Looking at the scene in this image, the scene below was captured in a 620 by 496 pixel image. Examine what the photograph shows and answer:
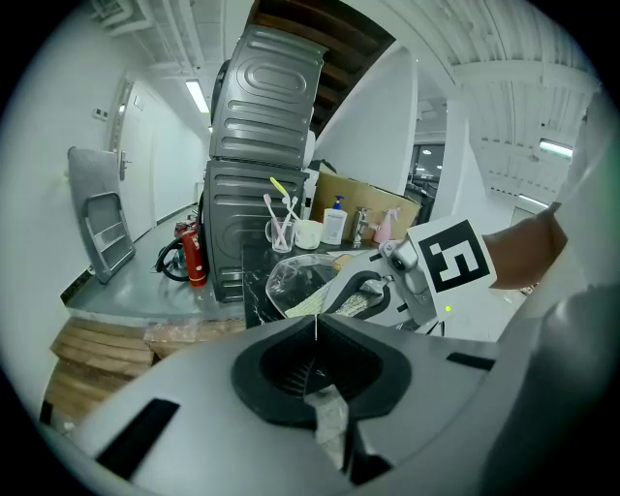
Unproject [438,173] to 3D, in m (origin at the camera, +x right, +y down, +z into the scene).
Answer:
(4.397, -2.463, 3.825)

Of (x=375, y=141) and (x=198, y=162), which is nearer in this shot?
(x=375, y=141)

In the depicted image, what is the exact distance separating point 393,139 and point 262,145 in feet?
3.786

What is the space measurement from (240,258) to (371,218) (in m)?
0.760

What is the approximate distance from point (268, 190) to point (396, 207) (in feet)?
2.308

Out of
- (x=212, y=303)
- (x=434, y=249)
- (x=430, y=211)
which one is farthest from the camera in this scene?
(x=430, y=211)

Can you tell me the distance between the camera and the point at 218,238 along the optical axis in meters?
0.706

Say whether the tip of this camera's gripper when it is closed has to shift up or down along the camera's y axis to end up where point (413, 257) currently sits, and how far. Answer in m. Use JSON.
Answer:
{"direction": "up", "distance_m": 0.041}

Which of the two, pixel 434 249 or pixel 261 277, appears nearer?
pixel 434 249

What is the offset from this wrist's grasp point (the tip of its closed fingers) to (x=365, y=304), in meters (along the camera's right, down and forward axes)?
(0.066, 0.028, 0.074)

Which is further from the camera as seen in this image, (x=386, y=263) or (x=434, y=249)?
(x=386, y=263)

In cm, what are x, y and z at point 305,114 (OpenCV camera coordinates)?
(-3.1, -69.6, 63.0)

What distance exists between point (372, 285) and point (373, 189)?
2.074ft

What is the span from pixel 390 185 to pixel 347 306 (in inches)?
50.78

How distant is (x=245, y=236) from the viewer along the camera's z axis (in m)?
0.763

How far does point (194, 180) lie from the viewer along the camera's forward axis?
3.130 m

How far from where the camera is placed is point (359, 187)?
694 mm

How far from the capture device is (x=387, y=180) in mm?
1160

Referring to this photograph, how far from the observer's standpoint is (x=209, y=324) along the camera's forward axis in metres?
0.708

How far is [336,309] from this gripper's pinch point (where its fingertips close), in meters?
0.085

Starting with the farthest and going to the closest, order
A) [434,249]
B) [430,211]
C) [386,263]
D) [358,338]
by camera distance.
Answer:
[430,211] > [386,263] > [434,249] > [358,338]

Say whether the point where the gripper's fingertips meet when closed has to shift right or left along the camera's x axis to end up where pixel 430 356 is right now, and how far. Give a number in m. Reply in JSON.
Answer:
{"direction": "right", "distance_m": 0.043}

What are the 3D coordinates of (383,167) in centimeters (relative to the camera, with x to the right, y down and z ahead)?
(66.1, -71.8, 117.9)

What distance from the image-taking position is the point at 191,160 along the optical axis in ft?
9.120

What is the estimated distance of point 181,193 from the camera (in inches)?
108.34

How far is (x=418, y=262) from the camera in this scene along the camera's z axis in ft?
0.414

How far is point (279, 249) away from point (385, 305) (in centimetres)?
37.1
